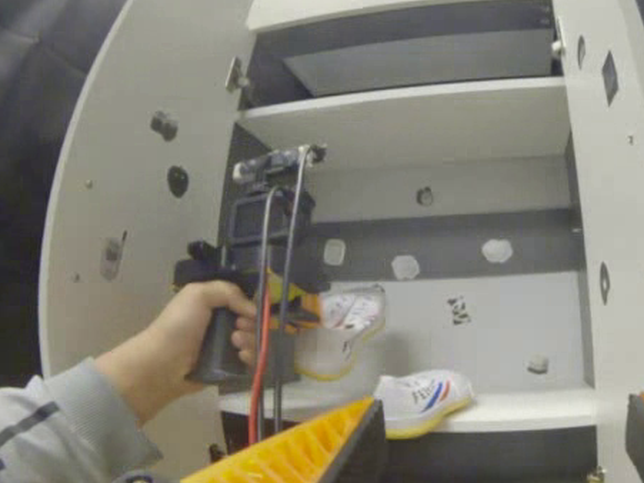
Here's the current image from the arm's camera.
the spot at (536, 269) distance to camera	70.1 cm
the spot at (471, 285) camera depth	74.3 cm
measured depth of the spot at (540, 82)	49.8 cm
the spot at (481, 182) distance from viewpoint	76.9 cm
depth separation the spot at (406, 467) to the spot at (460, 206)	11.0 cm
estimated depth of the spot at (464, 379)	54.4 cm
